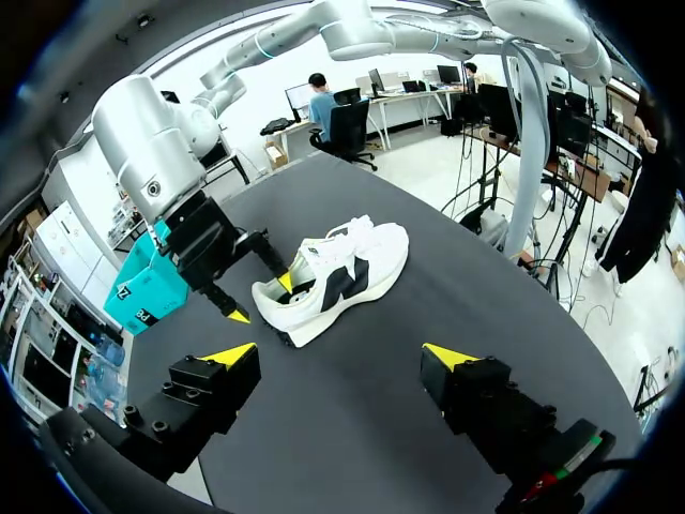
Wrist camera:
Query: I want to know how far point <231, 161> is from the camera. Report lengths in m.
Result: 2.534
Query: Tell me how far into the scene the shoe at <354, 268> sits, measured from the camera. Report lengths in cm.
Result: 34.8
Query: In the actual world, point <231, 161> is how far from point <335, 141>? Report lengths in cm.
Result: 142.7
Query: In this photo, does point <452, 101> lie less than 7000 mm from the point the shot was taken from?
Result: Yes.
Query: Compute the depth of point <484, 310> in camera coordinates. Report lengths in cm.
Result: 30.0
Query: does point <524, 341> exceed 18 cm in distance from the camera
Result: Yes.
